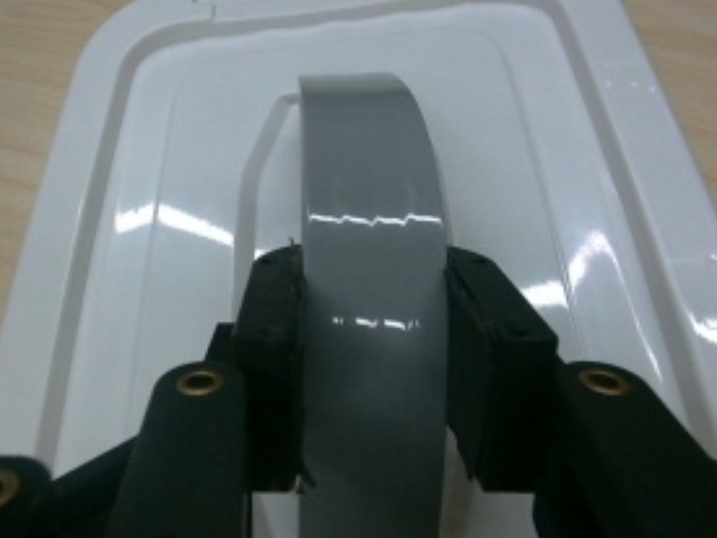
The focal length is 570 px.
(1) What is the depth value of point column 653, row 518? Tell me briefly.
Solution: Somewhere near 5.0 centimetres.
(2) What is the depth value of the white lid at column 92, row 240? Tell me briefly.
Solution: Somewhere near 16.0 centimetres.
(3) What is the depth value of point column 559, row 427? Tell me briefly.
Solution: Somewhere near 6.9 centimetres.
(4) What is the depth value of point column 339, row 471? Tell me briefly.
Solution: Somewhere near 8.7 centimetres.
(5) What is the depth value of point column 674, row 346? Tell me briefly.
Solution: Somewhere near 14.4 centimetres.
(6) What is the depth value of point column 209, row 414? Tell me briefly.
Solution: Somewhere near 6.1 centimetres.
(7) Point column 377, row 536 closer than 4 centimetres to the lens?
Solution: no
(8) What's the depth to point column 53, row 102? Tell me briefly.
Solution: I'd say 19.0 centimetres.
